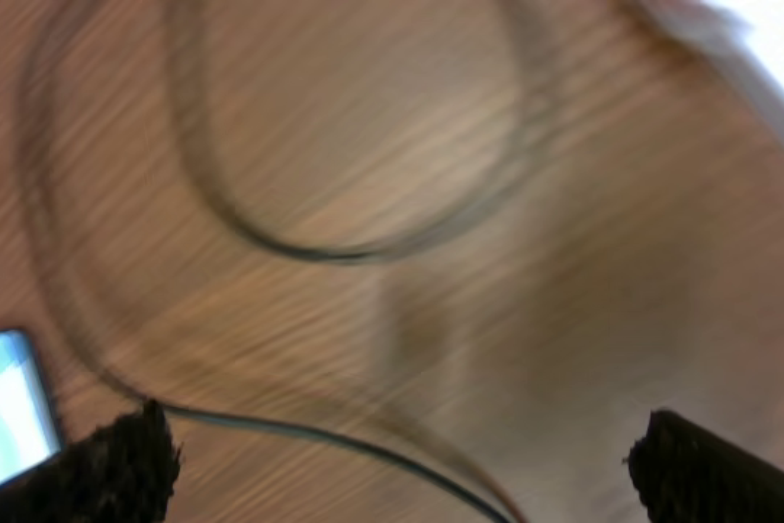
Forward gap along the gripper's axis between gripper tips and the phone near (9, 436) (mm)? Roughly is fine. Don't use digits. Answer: One hundred eight millimetres
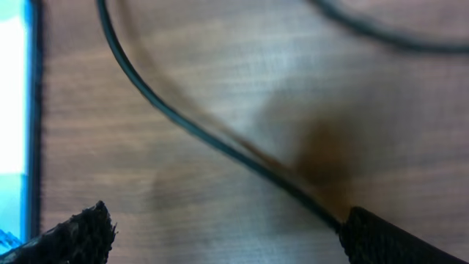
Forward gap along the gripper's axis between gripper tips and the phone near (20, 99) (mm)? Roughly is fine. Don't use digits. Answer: Fifty-two millimetres
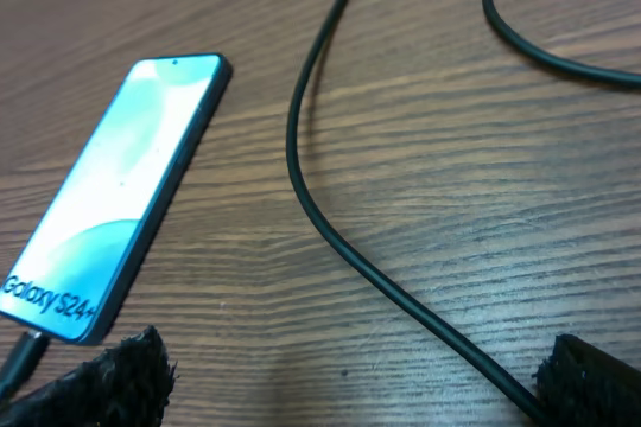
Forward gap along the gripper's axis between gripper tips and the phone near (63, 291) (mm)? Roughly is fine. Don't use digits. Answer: Seventy millimetres
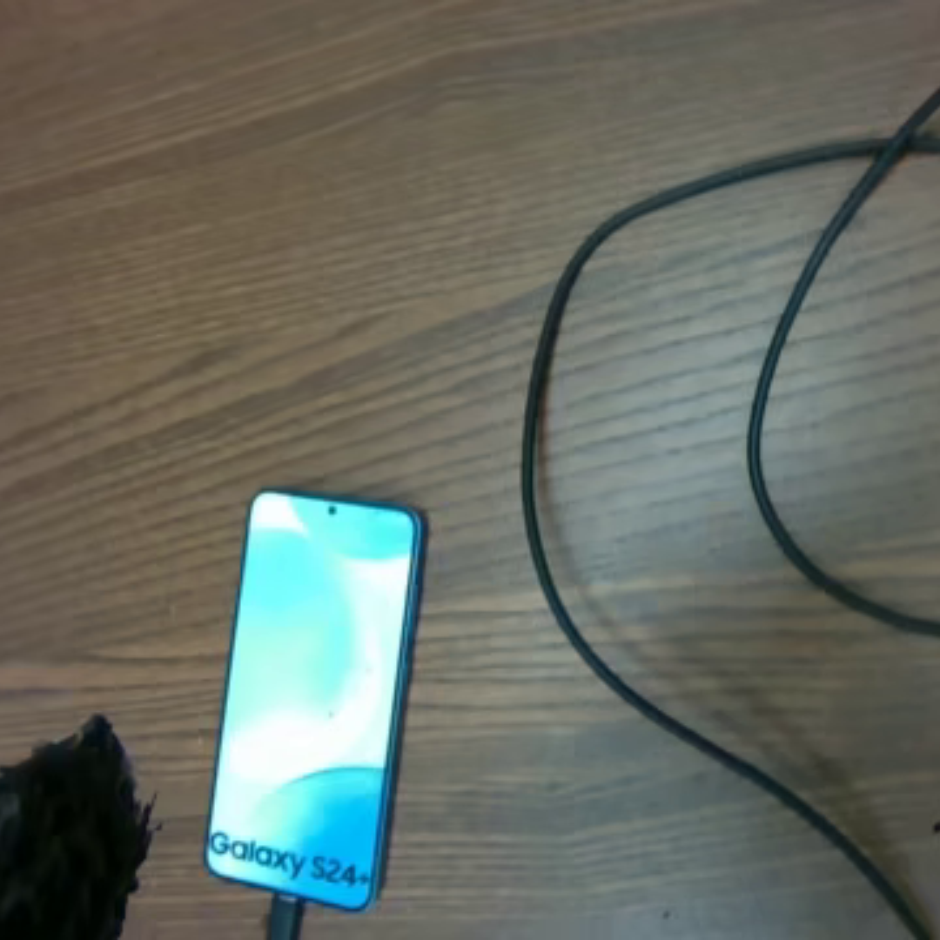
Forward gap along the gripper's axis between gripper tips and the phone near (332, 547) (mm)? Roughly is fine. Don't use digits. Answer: Two hundred nineteen millimetres
